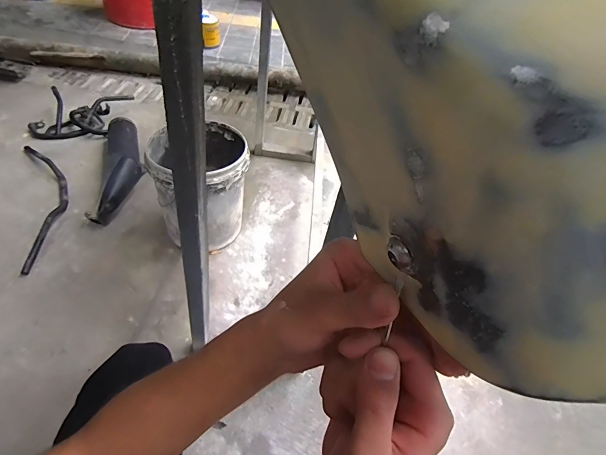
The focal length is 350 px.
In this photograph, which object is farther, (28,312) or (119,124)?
(119,124)

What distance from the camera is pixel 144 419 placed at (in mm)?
295

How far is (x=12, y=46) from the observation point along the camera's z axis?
191.3cm

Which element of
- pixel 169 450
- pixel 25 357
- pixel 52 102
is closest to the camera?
pixel 169 450

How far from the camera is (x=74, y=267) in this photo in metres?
1.126

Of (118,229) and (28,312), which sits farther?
(118,229)

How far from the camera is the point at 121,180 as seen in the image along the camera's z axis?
4.123 ft

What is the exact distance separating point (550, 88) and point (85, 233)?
1422 millimetres

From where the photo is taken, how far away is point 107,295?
107.0cm

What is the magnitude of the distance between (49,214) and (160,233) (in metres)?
0.403

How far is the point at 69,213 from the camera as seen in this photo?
4.118ft

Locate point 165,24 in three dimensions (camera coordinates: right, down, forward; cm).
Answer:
(-14.7, -21.6, 36.4)

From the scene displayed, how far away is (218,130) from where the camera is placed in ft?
3.873

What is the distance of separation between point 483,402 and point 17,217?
1.600 m

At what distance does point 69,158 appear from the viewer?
58.12 inches

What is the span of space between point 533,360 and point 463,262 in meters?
0.048

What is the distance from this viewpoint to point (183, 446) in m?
0.326

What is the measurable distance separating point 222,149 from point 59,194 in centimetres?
66.3

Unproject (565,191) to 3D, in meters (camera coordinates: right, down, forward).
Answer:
(0.070, -0.010, 0.094)

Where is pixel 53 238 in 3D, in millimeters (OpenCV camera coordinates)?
(-855, 36, 1179)

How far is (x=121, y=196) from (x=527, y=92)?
1.393 metres

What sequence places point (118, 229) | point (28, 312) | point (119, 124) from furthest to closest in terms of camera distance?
point (119, 124) → point (118, 229) → point (28, 312)
